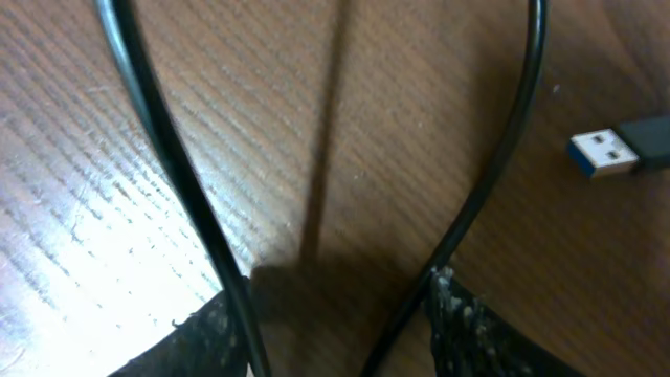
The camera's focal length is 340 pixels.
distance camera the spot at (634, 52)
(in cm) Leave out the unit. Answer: 10.1
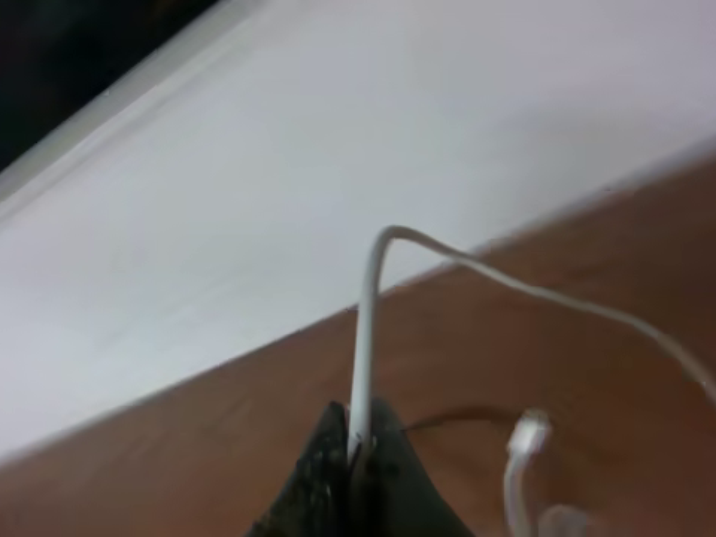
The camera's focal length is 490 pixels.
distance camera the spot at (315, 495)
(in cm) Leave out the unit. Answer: 6.3
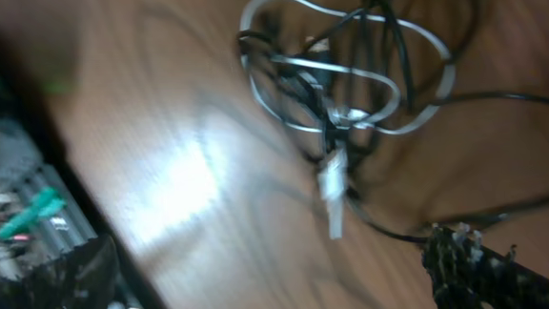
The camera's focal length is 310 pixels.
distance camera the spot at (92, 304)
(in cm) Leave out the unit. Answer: 8.6
